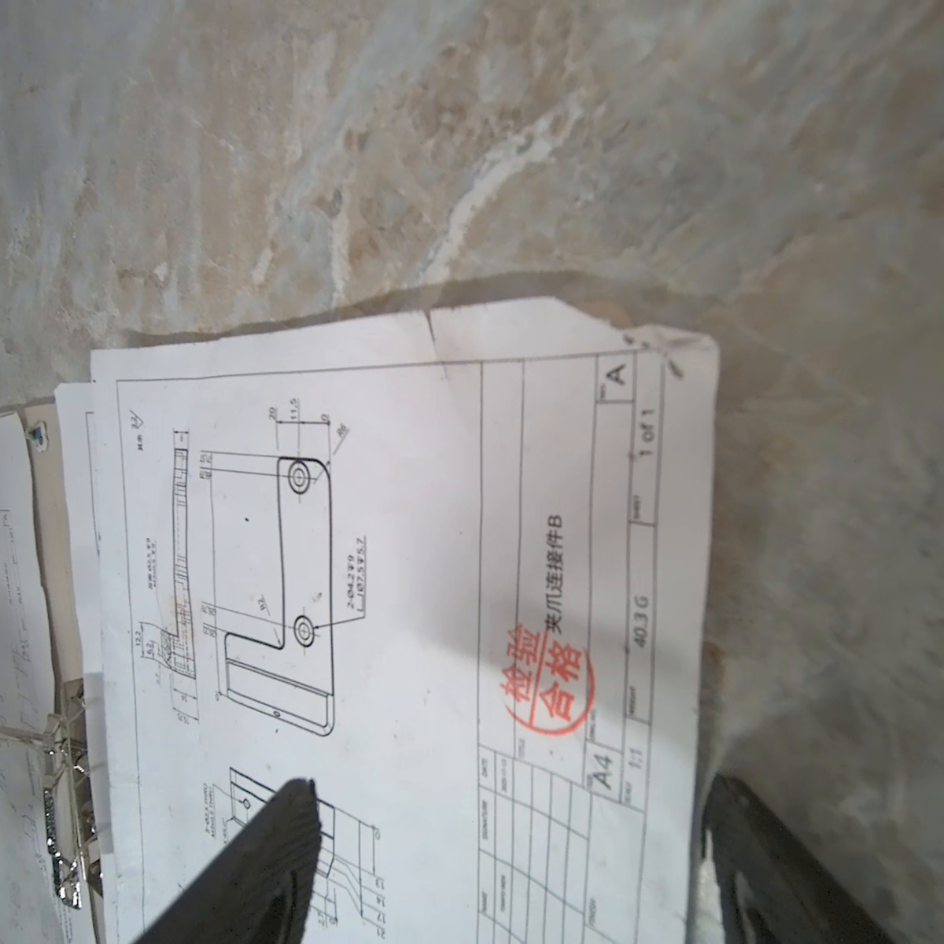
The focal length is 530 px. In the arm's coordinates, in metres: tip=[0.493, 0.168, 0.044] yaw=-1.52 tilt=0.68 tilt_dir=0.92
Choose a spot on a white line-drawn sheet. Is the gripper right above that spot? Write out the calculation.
White line-drawn sheet: pixel (403, 503)
Spot straight below the gripper: (562, 748)
Error right in the picture ~ -0.042 m
Error up in the picture ~ 0.048 m
Picture right, in the arm's axes = (cos(yaw), sin(yaw)) = (cos(-1.52), sin(-1.52)) = (0.051, -0.999)
Picture up, in the arm's axes = (-sin(yaw), cos(yaw)) = (0.999, 0.051)
Move = error right * picture right + error up * picture up = -0.042 * (0.051, -0.999) + 0.048 * (0.999, 0.051) = (0.046, 0.044) m
Target = tip + move = (0.493, 0.168) + (0.046, 0.044) = (0.539, 0.212) m
Length of the move = sqrt(0.046**2 + 0.044**2) = 0.064 m
Lined up (within 0.02 m)? 0.064 >= 0.02, so no
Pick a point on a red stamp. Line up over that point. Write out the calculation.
Red stamp: pixel (549, 676)
Spot straight below the gripper: (562, 748)
Error right in the picture ~ -0.002 m
Error up in the picture ~ 0.014 m
Picture right, in the arm's axes = (cos(yaw), sin(yaw)) = (cos(-1.52), sin(-1.52)) = (0.051, -0.999)
Picture up, in the arm's axes = (-sin(yaw), cos(yaw)) = (0.999, 0.051)
Move = error right * picture right + error up * picture up = -0.002 * (0.051, -0.999) + 0.014 * (0.999, 0.051) = (0.014, 0.003) m
Target = tip + move = (0.493, 0.168) + (0.014, 0.003) = (0.507, 0.171) m
Length of the move = sqrt(0.014**2 + 0.003**2) = 0.014 m
Lined up before the move (within 0.02 m)? 0.014 < 0.02, so yes
